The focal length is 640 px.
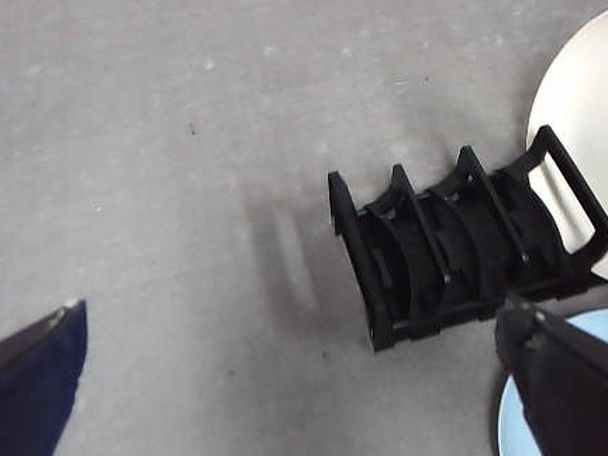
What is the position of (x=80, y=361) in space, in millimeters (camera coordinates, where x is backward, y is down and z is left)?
(-127, 26, 44)

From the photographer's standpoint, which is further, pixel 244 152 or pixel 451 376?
pixel 244 152

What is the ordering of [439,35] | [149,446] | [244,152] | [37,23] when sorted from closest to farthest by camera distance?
[149,446] < [244,152] < [439,35] < [37,23]

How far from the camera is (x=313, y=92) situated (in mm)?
643

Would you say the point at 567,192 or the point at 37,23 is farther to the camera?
the point at 37,23

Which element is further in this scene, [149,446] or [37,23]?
[37,23]

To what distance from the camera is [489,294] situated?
1.611ft

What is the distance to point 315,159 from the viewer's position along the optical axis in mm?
600

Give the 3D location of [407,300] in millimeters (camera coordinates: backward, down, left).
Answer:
(-492, 55, -79)

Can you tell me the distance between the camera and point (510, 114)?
23.98 inches

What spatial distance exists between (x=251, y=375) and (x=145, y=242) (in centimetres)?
15.6

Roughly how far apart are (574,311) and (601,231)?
7.6 centimetres

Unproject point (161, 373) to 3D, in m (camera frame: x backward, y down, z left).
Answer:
(-0.504, 0.113, 0.111)

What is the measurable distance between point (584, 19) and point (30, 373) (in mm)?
696

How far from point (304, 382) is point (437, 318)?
0.11m

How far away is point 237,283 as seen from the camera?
0.54 m

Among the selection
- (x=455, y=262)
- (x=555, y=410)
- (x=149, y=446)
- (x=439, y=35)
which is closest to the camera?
(x=555, y=410)

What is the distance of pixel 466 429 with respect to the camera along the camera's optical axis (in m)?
0.47

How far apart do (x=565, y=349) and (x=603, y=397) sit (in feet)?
0.04

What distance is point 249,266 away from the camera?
0.55 meters

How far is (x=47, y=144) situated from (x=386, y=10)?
0.39 meters

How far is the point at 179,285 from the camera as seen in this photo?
0.54m

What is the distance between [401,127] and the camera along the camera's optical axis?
0.61 metres
